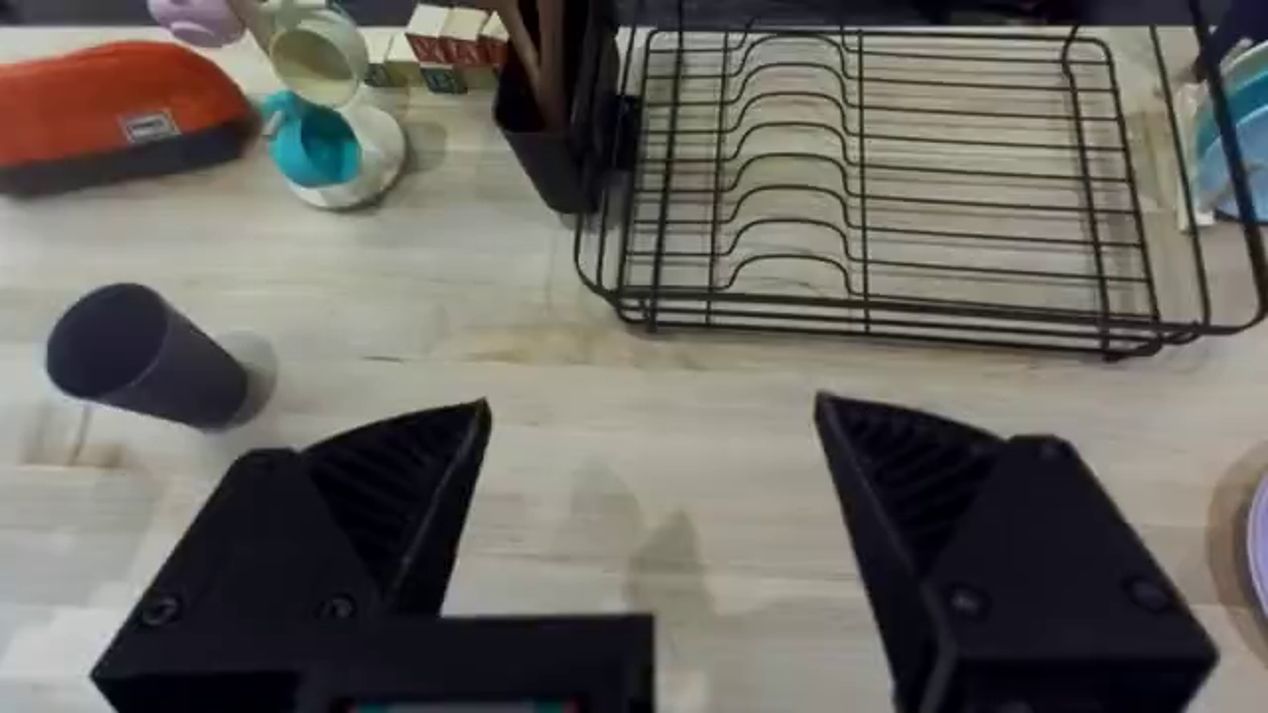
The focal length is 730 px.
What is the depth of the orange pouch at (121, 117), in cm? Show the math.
True span ≈ 11.1 cm
Edge pixels: (110, 43), (131, 176)
Span in the image = sqrt((131 - 110)^2 + (176 - 43)^2) = 135 px
Depth = focal length * true span / span in the image = 730 * 11.1 / 135 = 60.0 cm
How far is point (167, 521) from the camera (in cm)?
49.7
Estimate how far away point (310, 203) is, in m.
0.59
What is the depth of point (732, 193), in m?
0.56
